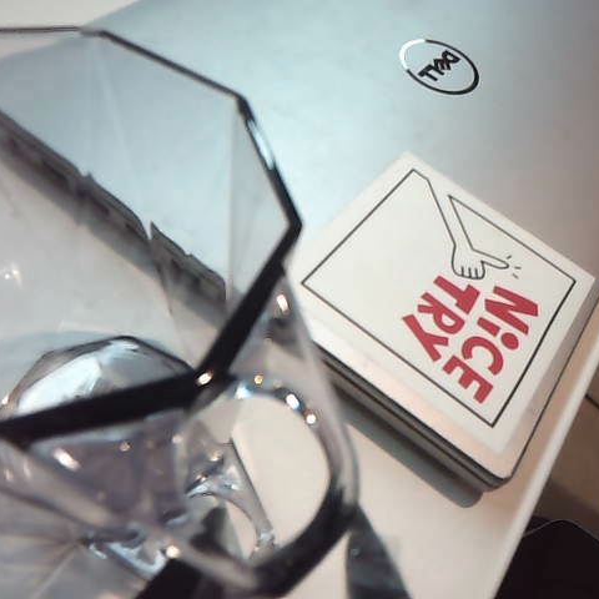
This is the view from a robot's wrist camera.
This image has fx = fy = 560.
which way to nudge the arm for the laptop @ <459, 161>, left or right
Right.

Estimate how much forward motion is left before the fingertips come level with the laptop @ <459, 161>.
17.3 cm.

